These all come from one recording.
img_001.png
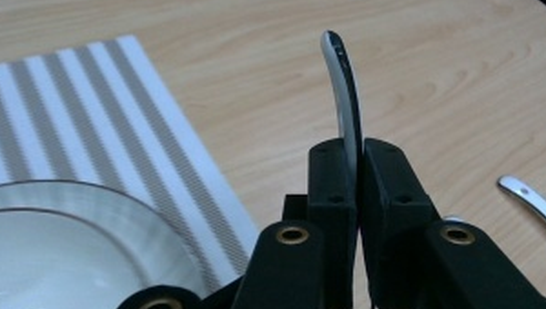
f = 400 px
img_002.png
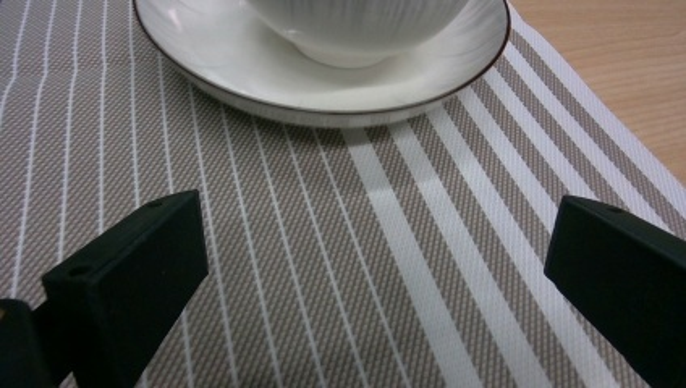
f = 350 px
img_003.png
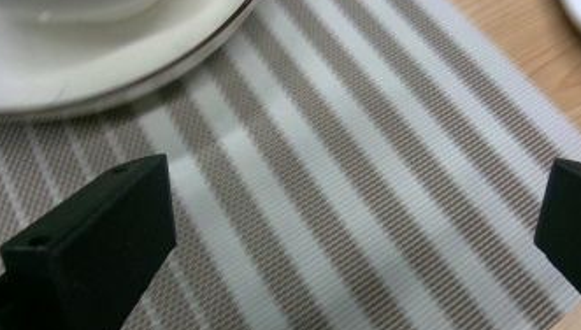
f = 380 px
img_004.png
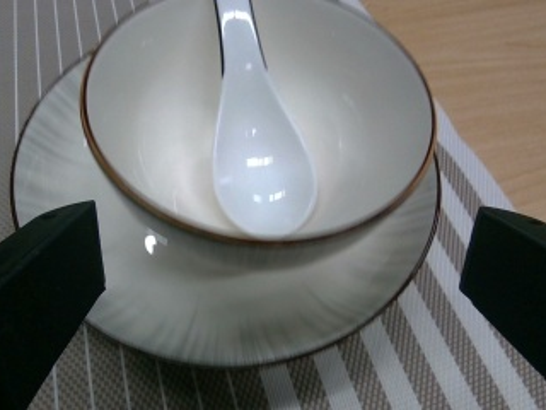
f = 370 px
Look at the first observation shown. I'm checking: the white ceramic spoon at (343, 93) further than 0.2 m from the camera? nope
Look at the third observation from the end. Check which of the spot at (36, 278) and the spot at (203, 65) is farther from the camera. the spot at (203, 65)
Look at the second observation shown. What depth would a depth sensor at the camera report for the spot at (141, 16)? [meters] 0.147 m
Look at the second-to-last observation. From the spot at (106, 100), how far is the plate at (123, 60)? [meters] 0.037 m
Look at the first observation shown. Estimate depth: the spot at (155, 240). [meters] 0.223 m
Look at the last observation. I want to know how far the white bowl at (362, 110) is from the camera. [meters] 0.159 m
